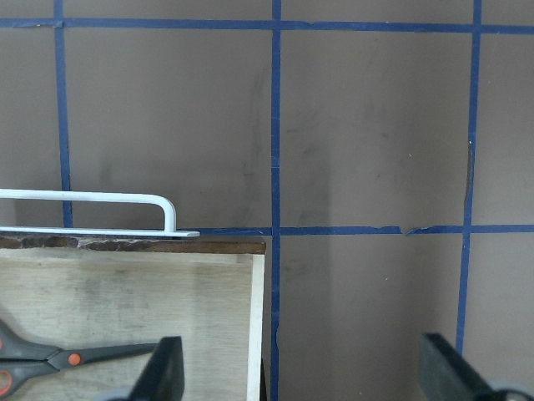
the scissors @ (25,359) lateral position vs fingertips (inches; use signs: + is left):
+9
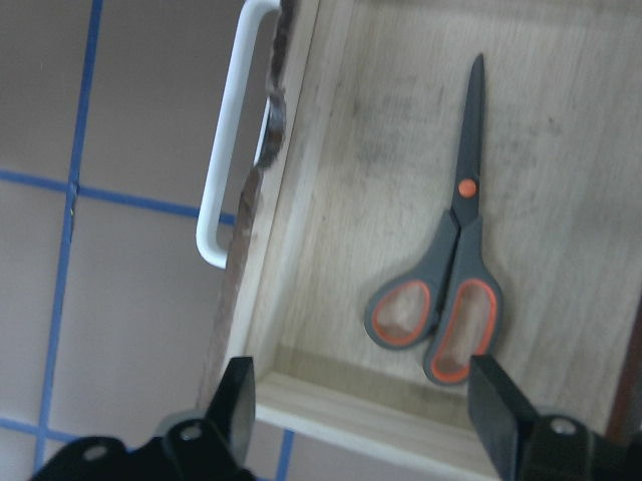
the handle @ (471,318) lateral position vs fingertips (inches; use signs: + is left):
-3
